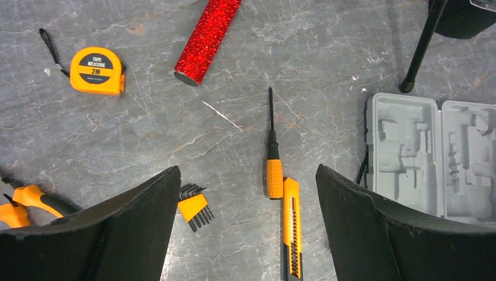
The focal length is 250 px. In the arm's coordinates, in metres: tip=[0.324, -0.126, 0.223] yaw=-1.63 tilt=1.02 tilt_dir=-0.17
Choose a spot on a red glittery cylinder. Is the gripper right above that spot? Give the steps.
Red glittery cylinder: at (216, 19)
Going straight down, the gripper lands at: (223, 174)
Gap right in the image ≈ -0.015 m
Gap up in the image ≈ 0.204 m
Image right, in the arm's axes = (cos(yaw), sin(yaw)) = (cos(-1.63), sin(-1.63)) = (-0.059, -0.998)
Image up, in the arm's axes = (-sin(yaw), cos(yaw)) = (0.998, -0.059)
Move = gap right · image right + gap up · image up = -0.015 · (-0.059, -0.998) + 0.204 · (0.998, -0.059) = (0.204, 0.003) m
Target = tip + move = (0.324, -0.126) + (0.204, 0.003) = (0.528, -0.123) m
Length of the move = √(0.204² + 0.003²) = 0.204 m
Lined up (within 0.02 m)? 0.204 ≥ 0.02, so no
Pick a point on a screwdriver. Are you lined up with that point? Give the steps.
Screwdriver: at (274, 165)
Going straight down, the gripper lands at: (223, 174)
Gap right in the image ≈ 0.068 m
Gap up in the image ≈ 0.012 m
Image right, in the arm's axes = (cos(yaw), sin(yaw)) = (cos(-1.63), sin(-1.63)) = (-0.059, -0.998)
Image up, in the arm's axes = (-sin(yaw), cos(yaw)) = (0.998, -0.059)
Move = gap right · image right + gap up · image up = 0.068 · (-0.059, -0.998) + 0.012 · (0.998, -0.059) = (0.008, -0.069) m
Target = tip + move = (0.324, -0.126) + (0.008, -0.069) = (0.332, -0.195) m
Length of the move = √(0.008² + (-0.069)²) = 0.069 m
Lined up (within 0.02 m)? 0.069 ≥ 0.02, so no
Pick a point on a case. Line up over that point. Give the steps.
Case: at (431, 143)
Going straight down, the gripper lands at: (223, 174)
Gap right in the image ≈ 0.329 m
Gap up in the image ≈ 0.047 m
Image right, in the arm's axes = (cos(yaw), sin(yaw)) = (cos(-1.63), sin(-1.63)) = (-0.059, -0.998)
Image up, in the arm's axes = (-sin(yaw), cos(yaw)) = (0.998, -0.059)
Move = gap right · image right + gap up · image up = 0.329 · (-0.059, -0.998) + 0.047 · (0.998, -0.059) = (0.027, -0.331) m
Target = tip + move = (0.324, -0.126) + (0.027, -0.331) = (0.351, -0.457) m
Length of the move = √(0.027² + (-0.331)²) = 0.332 m
Lined up already (within 0.02 m)? 0.332 ≥ 0.02, so no
